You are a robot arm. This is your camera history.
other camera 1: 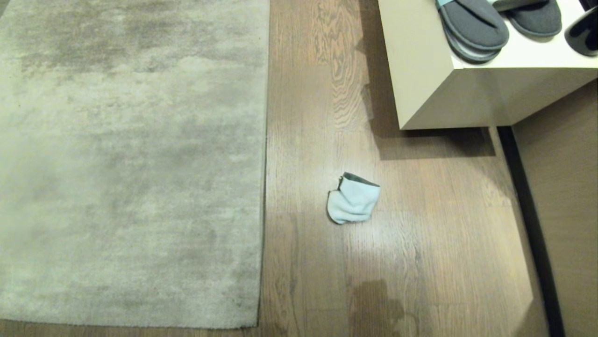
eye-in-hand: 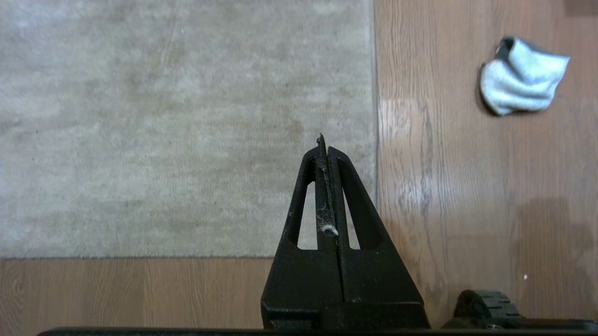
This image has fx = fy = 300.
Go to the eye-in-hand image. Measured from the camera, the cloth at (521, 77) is 0.61 m away.
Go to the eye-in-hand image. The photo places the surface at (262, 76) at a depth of 0.66 m.
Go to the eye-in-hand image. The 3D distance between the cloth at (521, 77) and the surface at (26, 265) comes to 1.12 m.
